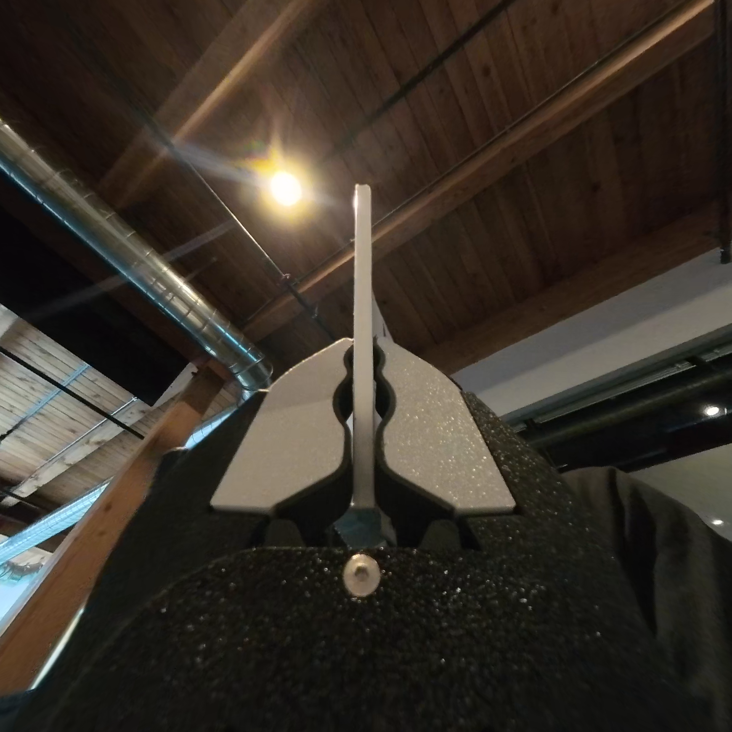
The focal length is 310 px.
dist the bright lamp at [286, 189] to the metal duct at [130, 257]?
A) 0.78 meters
B) 1.10 meters
C) 0.55 meters
D) 0.39 meters
B

dist the dark sleeve at [641, 554] to pixel [295, 157]?
A) 2.56 meters
B) 1.79 meters
C) 1.25 meters
D) 3.67 meters
A

dist pixel [663, 246] to pixel [89, 393]?
A) 2.92 meters
B) 5.55 meters
C) 10.53 meters
B

